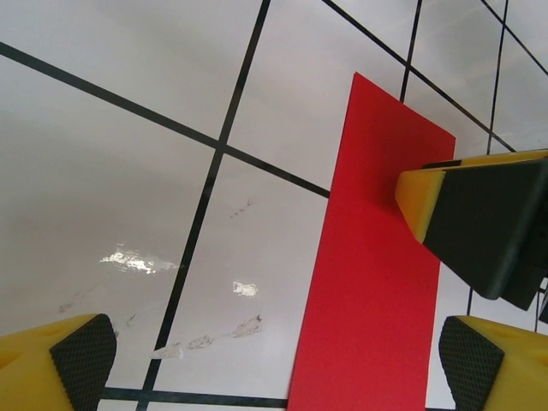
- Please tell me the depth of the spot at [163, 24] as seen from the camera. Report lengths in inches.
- 5.3 inches.
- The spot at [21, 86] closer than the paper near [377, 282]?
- Yes.
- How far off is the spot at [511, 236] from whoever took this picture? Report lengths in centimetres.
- 12.9 centimetres.
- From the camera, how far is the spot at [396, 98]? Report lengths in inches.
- 8.0 inches.
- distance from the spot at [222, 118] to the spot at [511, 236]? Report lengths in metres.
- 0.125 metres.
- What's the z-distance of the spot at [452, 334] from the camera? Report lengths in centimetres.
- 8.8 centimetres.
